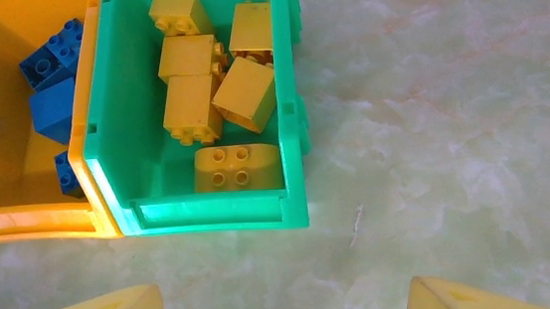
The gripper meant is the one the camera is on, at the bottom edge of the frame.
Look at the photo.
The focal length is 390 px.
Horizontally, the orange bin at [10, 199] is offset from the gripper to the left.
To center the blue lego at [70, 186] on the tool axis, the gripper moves 15 cm to the left and 7 cm down.
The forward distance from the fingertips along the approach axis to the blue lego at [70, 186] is 17 cm.
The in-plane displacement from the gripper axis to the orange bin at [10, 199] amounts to 21 cm to the left and 9 cm down.
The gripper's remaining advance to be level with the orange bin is 18 cm.
